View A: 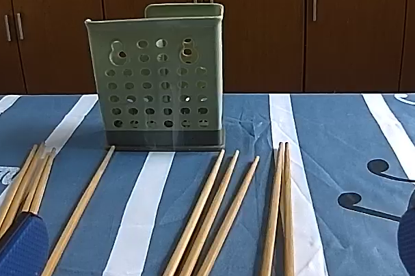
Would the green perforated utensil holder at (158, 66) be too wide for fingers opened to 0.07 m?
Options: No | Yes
Yes
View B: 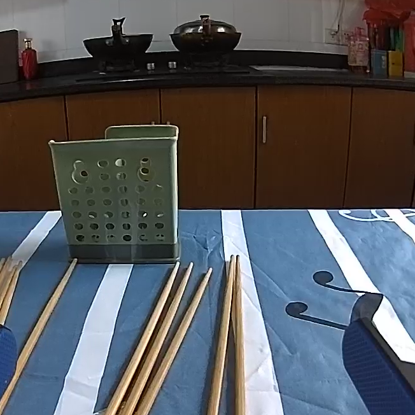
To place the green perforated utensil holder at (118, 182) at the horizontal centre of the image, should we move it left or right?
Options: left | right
right
